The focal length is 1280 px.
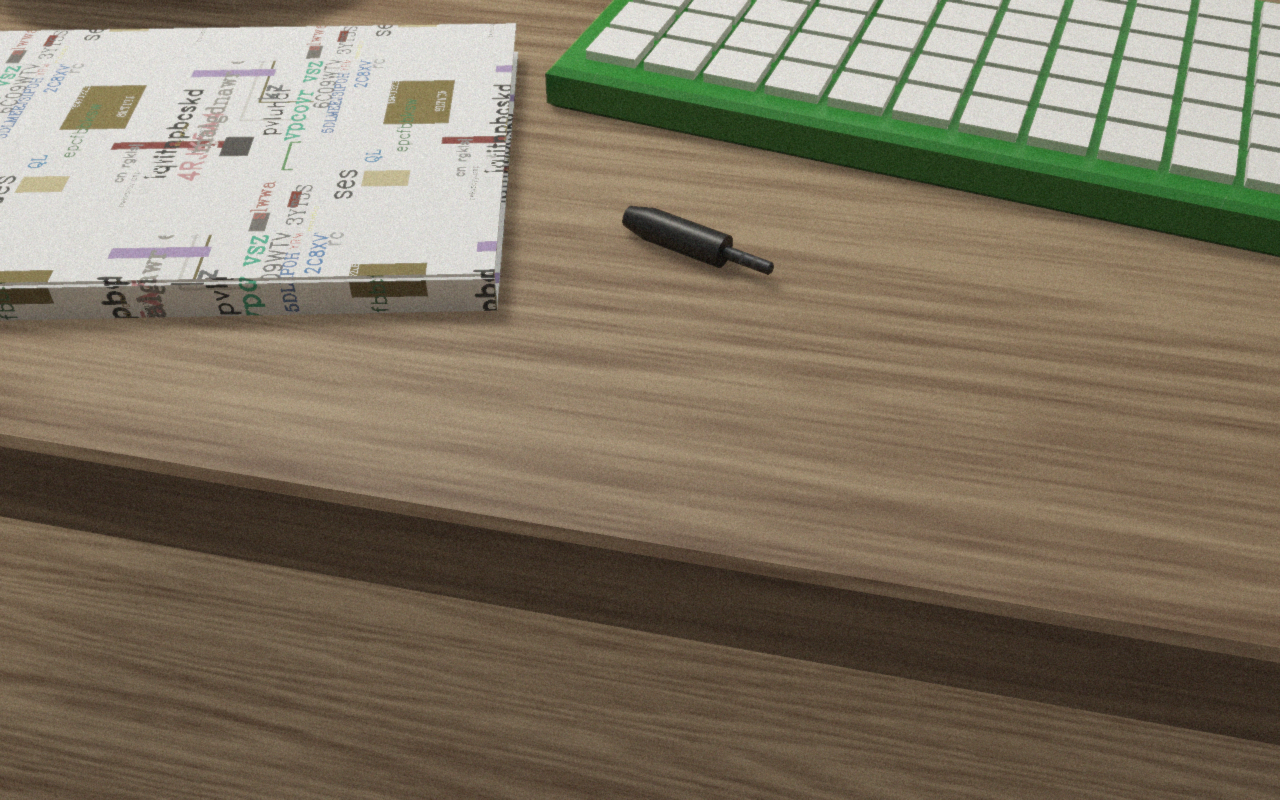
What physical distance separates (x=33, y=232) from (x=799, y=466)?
0.20 meters

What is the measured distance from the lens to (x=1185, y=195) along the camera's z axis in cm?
33.8

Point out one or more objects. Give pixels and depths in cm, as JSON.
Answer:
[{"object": "plug", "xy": [689, 238], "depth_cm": 33.4}]

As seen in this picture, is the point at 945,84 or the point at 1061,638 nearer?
the point at 1061,638

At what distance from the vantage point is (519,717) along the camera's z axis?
112.1cm

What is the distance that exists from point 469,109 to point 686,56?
2.66 inches

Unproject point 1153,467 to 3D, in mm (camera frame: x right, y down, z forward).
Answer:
(113, 15, 283)

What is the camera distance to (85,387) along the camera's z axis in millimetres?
302

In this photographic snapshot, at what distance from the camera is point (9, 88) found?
0.38 metres

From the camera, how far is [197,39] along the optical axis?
0.41 metres

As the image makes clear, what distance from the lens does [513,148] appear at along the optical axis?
0.38m

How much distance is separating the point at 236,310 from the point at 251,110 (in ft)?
0.27

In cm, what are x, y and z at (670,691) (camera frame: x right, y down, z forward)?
(2.7, 26.0, 114.1)

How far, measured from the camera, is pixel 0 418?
0.29 meters

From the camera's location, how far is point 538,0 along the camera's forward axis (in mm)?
452

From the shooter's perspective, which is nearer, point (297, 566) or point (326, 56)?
point (297, 566)

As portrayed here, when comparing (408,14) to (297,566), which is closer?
(297,566)

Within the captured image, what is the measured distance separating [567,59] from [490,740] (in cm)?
82.3
